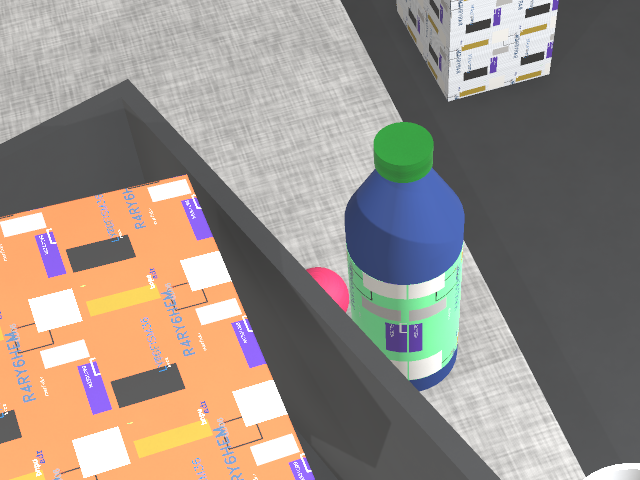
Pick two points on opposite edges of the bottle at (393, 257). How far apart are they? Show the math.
Real size ≈ 6.2 cm
Endpoints: (347, 257), (462, 257)
Size in the image = 462 − 347 = 115 px
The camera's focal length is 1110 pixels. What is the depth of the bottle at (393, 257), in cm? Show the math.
Distance = focal length × real size ÷ size in the image = 1110 × 6.2 ÷ 115 = 59.8 cm
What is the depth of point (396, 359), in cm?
65.0
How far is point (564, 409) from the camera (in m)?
1.587
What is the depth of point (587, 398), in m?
1.596
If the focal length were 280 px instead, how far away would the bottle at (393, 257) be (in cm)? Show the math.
Distance = focal length × real size ÷ size in the image = 280 × 6.2 ÷ 115 = 15.1 cm
